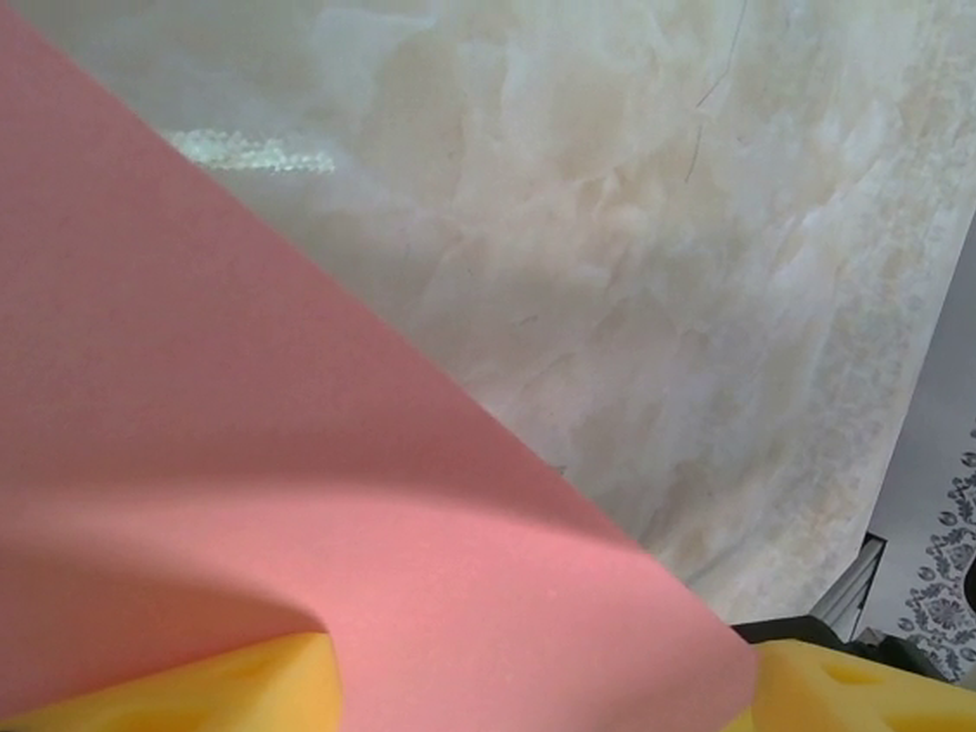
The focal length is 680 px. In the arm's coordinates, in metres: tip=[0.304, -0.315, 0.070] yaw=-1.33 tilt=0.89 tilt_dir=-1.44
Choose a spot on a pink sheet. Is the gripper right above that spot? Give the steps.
Pink sheet: at (236, 468)
Going straight down, the gripper lands at: (470, 617)
Gap right in the picture ~ -0.020 m
Gap up in the picture ~ 0.031 m
Picture right, in the arm's axes = (cos(yaw), sin(yaw)) = (cos(-1.33), sin(-1.33)) = (0.238, -0.971)
Picture up, in the arm's axes = (-sin(yaw), cos(yaw)) = (0.971, 0.238)
Move = gap right * picture right + gap up * picture up = -0.020 * (0.238, -0.971) + 0.031 * (0.971, 0.238) = (0.025, 0.027) m
Target = tip + move = (0.304, -0.315) + (0.025, 0.027) = (0.329, -0.288) m
Length of the move = sqrt(0.025**2 + 0.027**2) = 0.037 m
Lined up (within 0.02 m)? 0.037 >= 0.02, so no
